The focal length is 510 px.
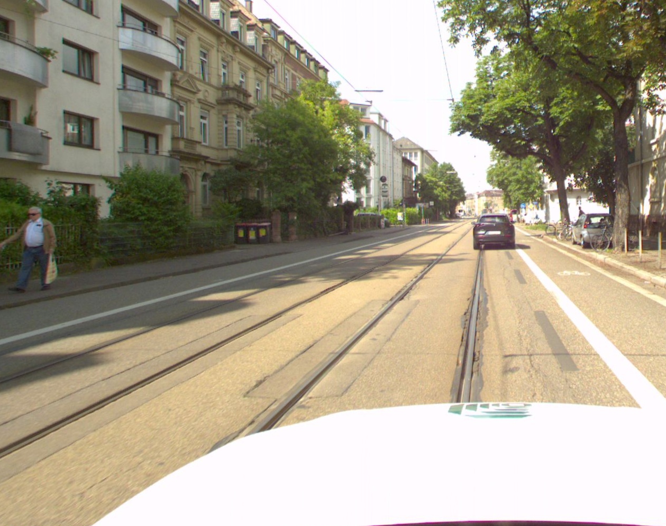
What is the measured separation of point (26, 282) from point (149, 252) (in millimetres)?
7049

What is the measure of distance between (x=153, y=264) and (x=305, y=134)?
15.2m

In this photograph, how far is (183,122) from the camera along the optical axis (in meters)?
32.8

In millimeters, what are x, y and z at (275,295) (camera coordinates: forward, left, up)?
(10734, 947, -590)

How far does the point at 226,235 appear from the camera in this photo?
24910 millimetres

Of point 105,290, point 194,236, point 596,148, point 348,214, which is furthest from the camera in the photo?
point 348,214

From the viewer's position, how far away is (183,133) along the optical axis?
32836 millimetres

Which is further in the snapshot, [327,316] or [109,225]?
[109,225]

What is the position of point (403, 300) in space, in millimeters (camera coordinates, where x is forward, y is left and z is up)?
(9455, -1328, -670)

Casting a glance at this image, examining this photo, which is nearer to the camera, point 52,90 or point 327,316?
point 327,316

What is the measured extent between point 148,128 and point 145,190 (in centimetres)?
1084

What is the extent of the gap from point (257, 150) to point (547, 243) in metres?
19.6

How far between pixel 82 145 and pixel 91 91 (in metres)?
2.35

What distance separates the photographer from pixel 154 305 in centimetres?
1056

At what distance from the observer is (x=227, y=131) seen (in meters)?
37.8

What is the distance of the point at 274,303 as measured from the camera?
9.78m

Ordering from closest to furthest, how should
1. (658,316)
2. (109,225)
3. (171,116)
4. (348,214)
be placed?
(658,316) → (109,225) → (171,116) → (348,214)

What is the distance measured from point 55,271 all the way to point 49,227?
939 millimetres

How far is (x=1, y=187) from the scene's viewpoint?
19.4 m

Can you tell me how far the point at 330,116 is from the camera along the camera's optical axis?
111ft

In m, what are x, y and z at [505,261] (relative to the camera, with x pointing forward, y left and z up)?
(15.79, -5.52, -0.01)

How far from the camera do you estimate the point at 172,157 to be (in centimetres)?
3051

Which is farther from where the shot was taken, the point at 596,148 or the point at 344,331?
the point at 596,148
